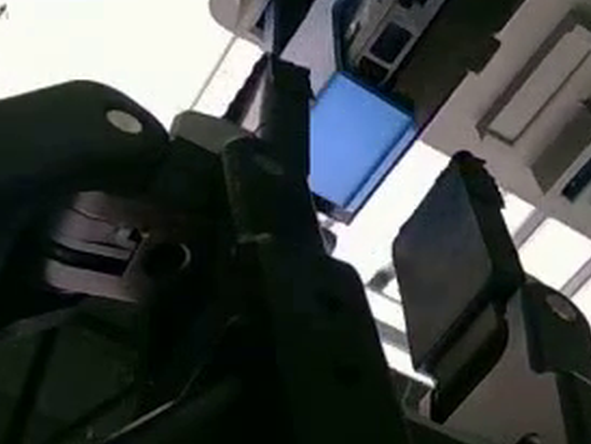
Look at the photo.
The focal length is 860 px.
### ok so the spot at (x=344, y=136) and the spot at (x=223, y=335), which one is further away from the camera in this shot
The spot at (x=344, y=136).

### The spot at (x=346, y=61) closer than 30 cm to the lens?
Yes.

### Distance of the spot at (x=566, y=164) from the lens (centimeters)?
33.4 cm.

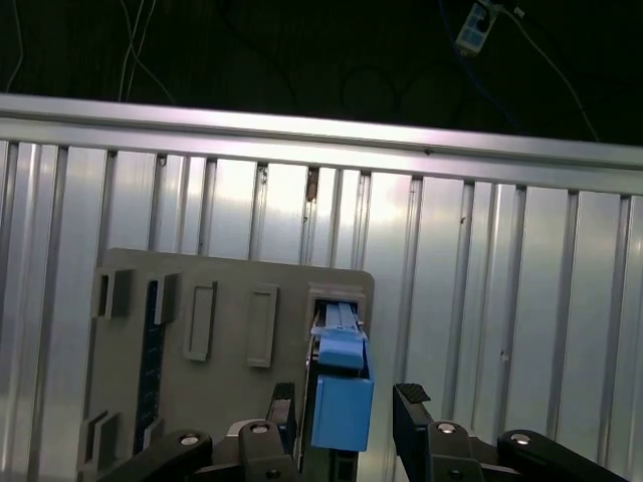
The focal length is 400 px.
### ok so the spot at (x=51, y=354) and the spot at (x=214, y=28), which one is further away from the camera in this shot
The spot at (x=214, y=28).

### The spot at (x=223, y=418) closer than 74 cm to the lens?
Yes.

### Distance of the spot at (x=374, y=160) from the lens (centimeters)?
30.7 cm.

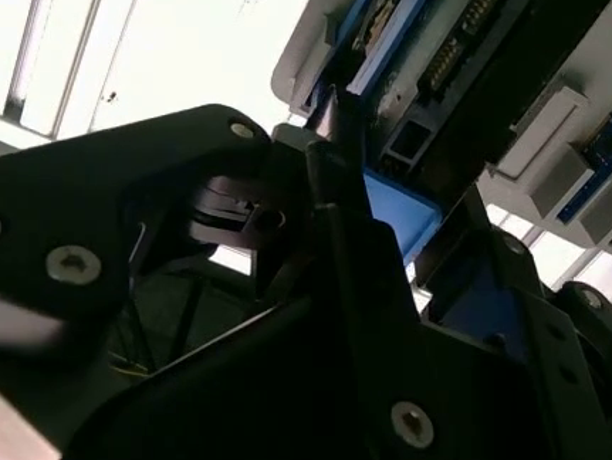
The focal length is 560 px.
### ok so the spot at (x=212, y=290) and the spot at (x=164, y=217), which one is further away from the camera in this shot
The spot at (x=212, y=290).

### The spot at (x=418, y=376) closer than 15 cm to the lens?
Yes.

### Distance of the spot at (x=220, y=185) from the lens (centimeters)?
10.7 cm.

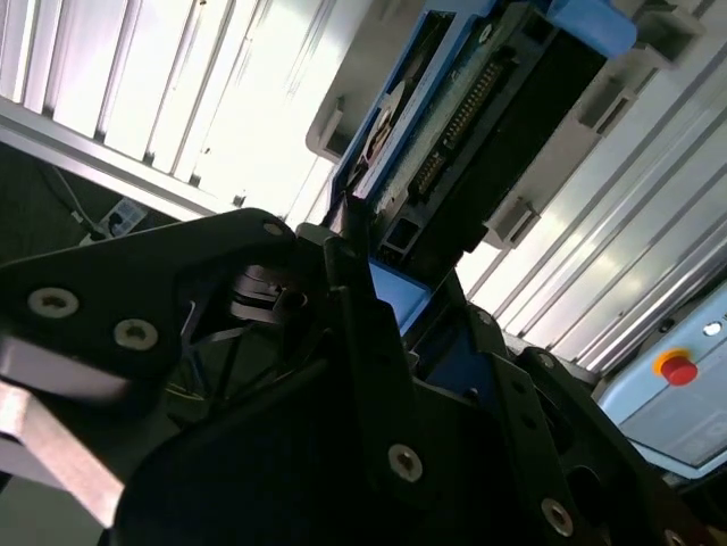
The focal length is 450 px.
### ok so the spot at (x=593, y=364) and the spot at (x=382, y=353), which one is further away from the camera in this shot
The spot at (x=593, y=364).

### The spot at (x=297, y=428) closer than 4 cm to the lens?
No.

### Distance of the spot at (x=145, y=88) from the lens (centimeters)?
34.5 cm.

